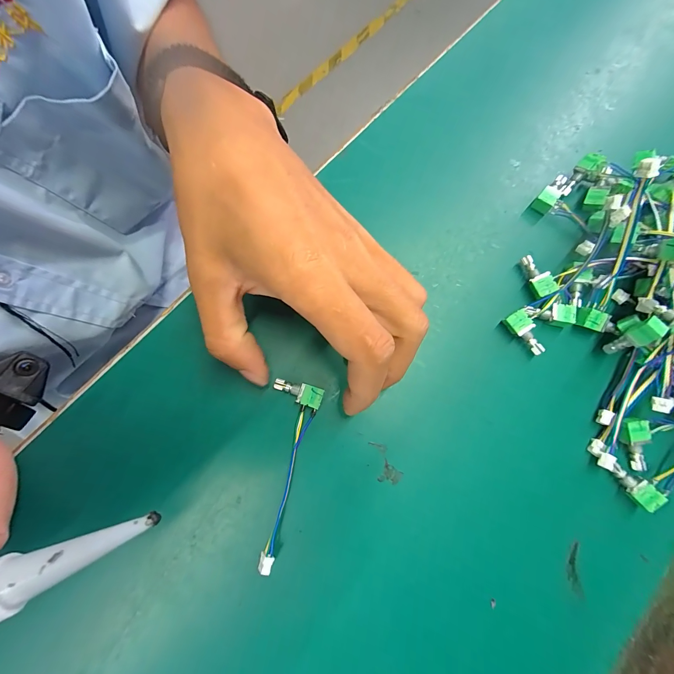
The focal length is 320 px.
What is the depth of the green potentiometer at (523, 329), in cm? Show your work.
Endpoints: (511, 314), (545, 351)
Actual size ~ 3.1 cm
Size in pixels = sqrt((545 - 511)**2 + (351 - 314)**2) = 50 px
Distance = focal length * actual size / size in pixels = 320 * 3.1 / 50 = 19.8 cm
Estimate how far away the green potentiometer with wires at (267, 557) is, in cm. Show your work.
Endpoints: (284, 380), (267, 576)
Actual size ~ 10.7 cm
Size in pixels = sqrt((284 - 267)**2 + (576 - 380)**2) = 197 px
Distance = focal length * actual size / size in pixels = 320 * 10.7 / 197 = 17.4 cm
